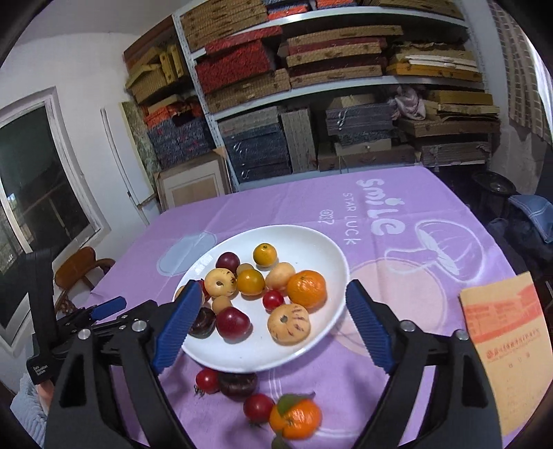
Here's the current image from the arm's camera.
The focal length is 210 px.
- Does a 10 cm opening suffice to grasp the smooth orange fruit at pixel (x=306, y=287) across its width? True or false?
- True.
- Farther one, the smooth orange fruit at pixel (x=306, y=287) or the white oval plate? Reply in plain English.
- The white oval plate is the more distant one.
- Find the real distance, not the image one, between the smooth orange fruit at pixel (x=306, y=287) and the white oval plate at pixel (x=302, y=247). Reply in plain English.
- They're about 11.2 cm apart.
